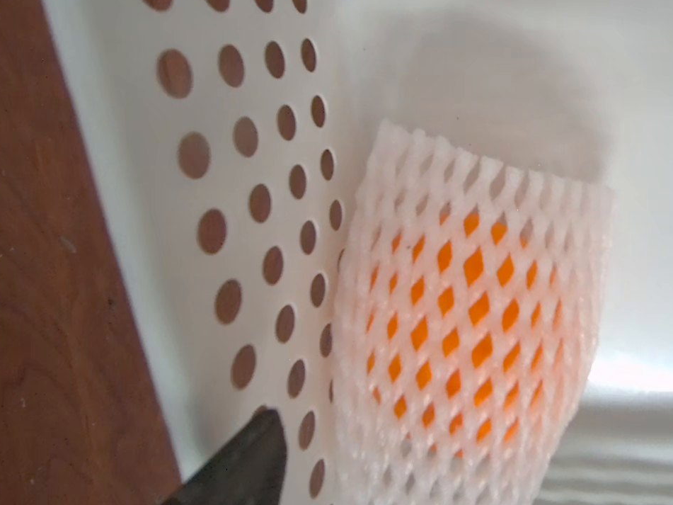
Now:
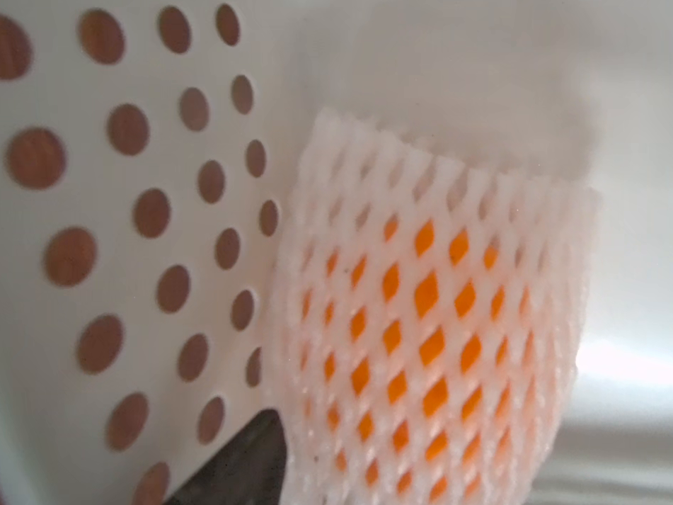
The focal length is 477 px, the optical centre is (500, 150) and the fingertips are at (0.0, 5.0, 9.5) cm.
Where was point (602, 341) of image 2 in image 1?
[620, 327]
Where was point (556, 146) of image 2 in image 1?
[576, 150]
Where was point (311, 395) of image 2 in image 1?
[374, 351]
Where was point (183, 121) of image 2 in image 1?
[279, 130]
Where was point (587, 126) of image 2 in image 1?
[602, 133]
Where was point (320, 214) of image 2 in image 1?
[392, 207]
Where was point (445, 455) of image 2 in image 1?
[490, 400]
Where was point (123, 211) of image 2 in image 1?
[242, 201]
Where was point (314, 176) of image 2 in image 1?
[381, 175]
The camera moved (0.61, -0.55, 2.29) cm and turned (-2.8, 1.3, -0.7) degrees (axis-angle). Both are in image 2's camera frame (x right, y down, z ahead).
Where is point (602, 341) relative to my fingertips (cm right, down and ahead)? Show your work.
In image 1: (620, 327)
Lens distortion: small
Without the rotation = (620, 327) rotated by (2.8, -1.3, 0.7) degrees = (605, 301)
Shift in y = 301 - 341 = -40 px
Pixels from centre = 301 - 150 = 151 px
Depth = (focal length · move down - pixels from centre · move ahead) / shift = (477 · (-0.55) - 151 · 2.29) / (-40) = (-262.35 - 345.79) / (-40) = -608.14 / (-40) = 15.2 cm
Right of the camera ≈ 3.3 cm
Down from the camera ≈ 5.7 cm
From the fingertips = (right, down, depth) - fingertips = (3.3, 5.7, 15.2) - (0.0, 5.0, 9.5) = (3.3, 0.7, 5.7) cm
Between the fingers? no
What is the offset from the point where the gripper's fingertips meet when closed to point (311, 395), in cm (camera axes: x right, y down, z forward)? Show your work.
In image 1: (374, 351)
Lens distortion: small
Without the rotation = (374, 351) rotated by (2.8, -1.3, 0.7) degrees = (363, 324)
Shift in y = 324 - 395 = -71 px
Pixels from centre = 324 - 150 = 174 px
Depth = (focal length · move down - pixels from centre · move ahead) / shift = (477 · (-0.55) - 174 · 2.29) / (-71) = (-262.35 - 398.46) / (-71) = -660.81 / (-71) = 9.3 cm
Right of the camera ≈ -3.7 cm
Down from the camera ≈ 4.5 cm
From the fingertips = (right, down, depth) - fingertips = (-3.7, 4.5, 9.3) - (0.0, 5.0, 9.5) = (-3.7, -0.5, -0.2) cm
Between the fingers? maybe
